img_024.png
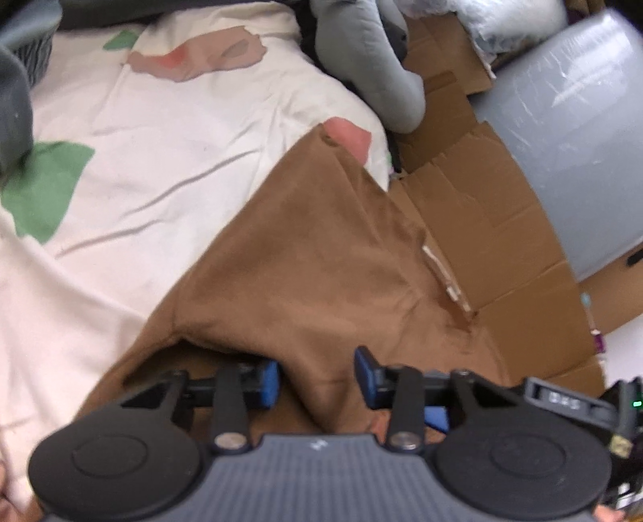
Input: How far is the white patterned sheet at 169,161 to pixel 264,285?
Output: 0.102m
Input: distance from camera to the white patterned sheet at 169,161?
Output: 0.161m
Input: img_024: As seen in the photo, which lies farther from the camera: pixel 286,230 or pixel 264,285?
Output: pixel 286,230
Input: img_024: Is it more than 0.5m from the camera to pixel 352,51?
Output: no
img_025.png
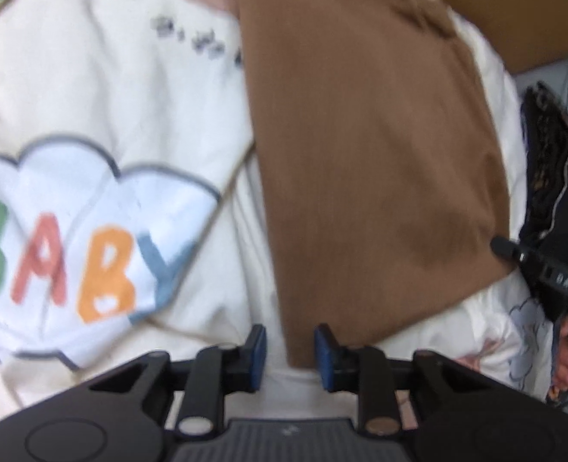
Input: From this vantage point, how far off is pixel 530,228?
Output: 0.315m
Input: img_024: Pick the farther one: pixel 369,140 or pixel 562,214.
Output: pixel 562,214
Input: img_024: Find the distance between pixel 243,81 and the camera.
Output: 0.223m
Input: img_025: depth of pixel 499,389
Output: 0.062m
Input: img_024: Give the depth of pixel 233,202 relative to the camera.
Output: 0.188m
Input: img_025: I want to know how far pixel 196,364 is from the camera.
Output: 0.084m
